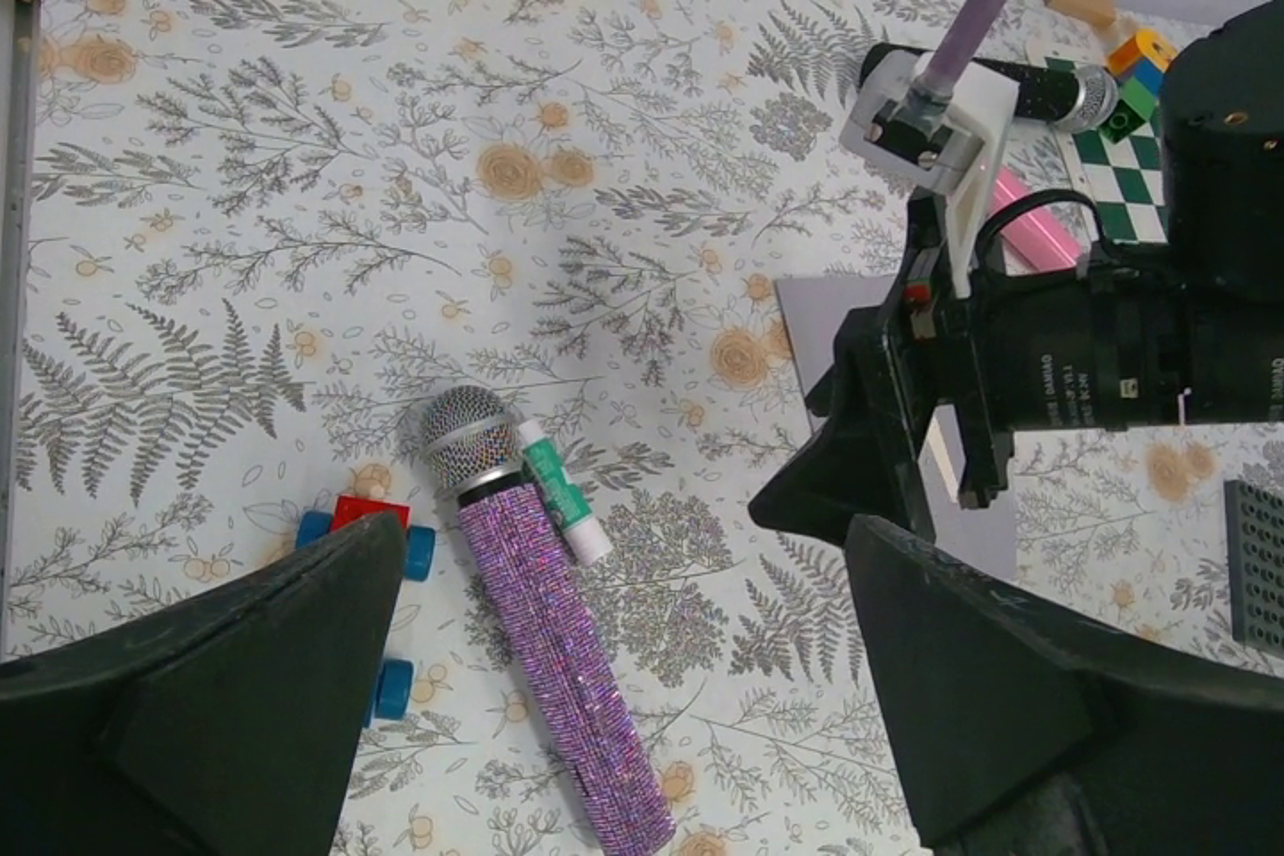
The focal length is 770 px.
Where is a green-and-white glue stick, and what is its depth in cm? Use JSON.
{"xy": [576, 521], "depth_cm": 40.0}
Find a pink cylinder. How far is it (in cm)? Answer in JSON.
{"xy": [1038, 236], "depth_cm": 57.6}
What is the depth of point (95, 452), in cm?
35.4
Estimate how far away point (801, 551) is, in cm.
46.0
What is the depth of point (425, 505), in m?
0.395
